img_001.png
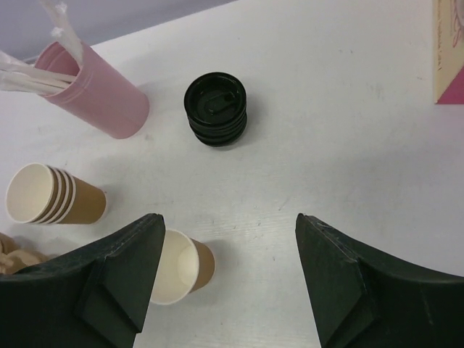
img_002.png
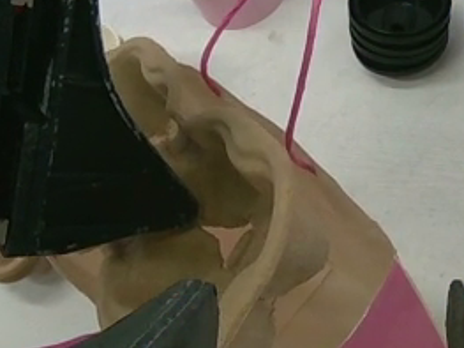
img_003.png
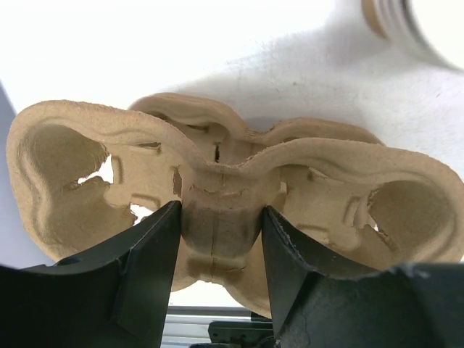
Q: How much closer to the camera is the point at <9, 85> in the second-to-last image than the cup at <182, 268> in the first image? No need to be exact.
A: 7 inches
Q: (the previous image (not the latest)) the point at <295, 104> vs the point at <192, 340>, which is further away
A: the point at <295, 104>
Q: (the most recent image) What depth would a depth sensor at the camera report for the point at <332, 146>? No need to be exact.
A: 4 inches
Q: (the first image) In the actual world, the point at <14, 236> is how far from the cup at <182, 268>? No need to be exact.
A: 15 inches
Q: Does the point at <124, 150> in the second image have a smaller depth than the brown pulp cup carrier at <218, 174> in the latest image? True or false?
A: false
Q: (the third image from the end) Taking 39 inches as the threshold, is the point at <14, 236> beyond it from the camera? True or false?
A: false
